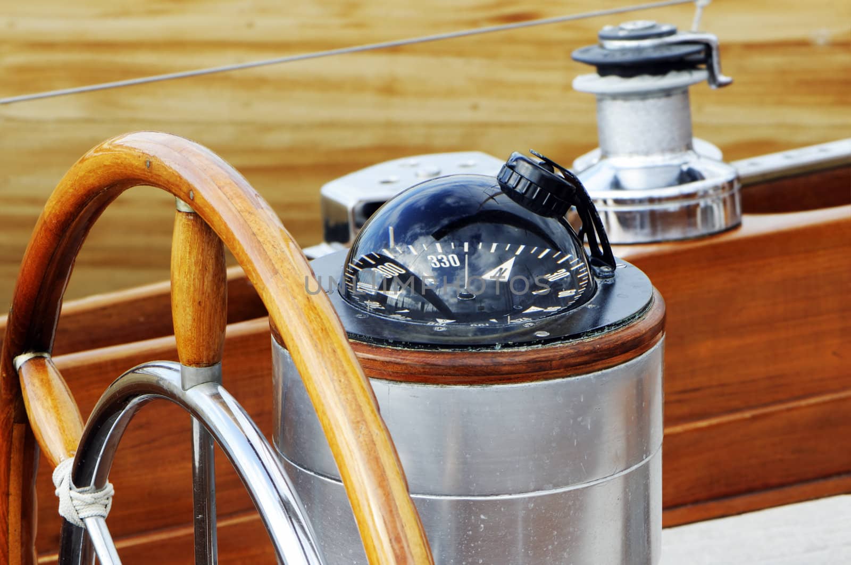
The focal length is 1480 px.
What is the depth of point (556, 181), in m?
0.849
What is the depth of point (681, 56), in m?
1.364
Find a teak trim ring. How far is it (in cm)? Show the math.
Location: (515, 357)
Edges: (367, 373), (660, 337)
Apparent span = √((660 − 367)² + (373 − 337)²) = 295 px
Actual span ≈ 15.7 cm
Depth = focal length × actual span / apparent span = 1480 × 15.7 / 295 = 78.8 cm
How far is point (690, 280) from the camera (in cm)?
135.6
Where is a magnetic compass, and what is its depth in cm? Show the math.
Location: (483, 262)
Edges: (319, 272), (636, 269)
Apparent span = √((636 − 319)² + (272 − 269)²) = 317 px
Actual span ≈ 18.0 cm
Depth = focal length × actual span / apparent span = 1480 × 18.0 / 317 = 84.0 cm
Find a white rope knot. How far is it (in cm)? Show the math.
Location: (80, 497)
Edges: (53, 473), (105, 517)
Apparent span = √((105 − 53)² + (517 − 473)²) = 68 px
Actual span ≈ 3.9 cm
Depth = focal length × actual span / apparent span = 1480 × 3.9 / 68 = 84.9 cm
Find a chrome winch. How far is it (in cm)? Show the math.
Location: (655, 136)
Edges: (636, 22), (670, 238)
Apparent span = √((670 − 636)² + (238 − 22)²) = 219 px
Actual span ≈ 20.4 cm
Depth = focal length × actual span / apparent span = 1480 × 20.4 / 219 = 137.9 cm
